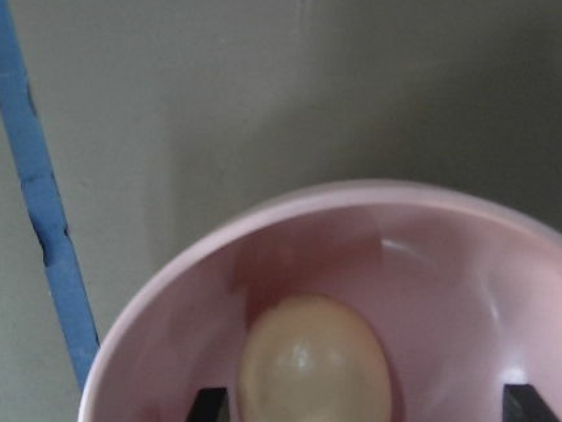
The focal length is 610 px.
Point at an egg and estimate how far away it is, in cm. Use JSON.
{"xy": [313, 389], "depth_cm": 15.8}
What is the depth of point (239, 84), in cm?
16.4
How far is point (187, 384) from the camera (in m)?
0.168
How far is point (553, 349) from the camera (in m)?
0.158
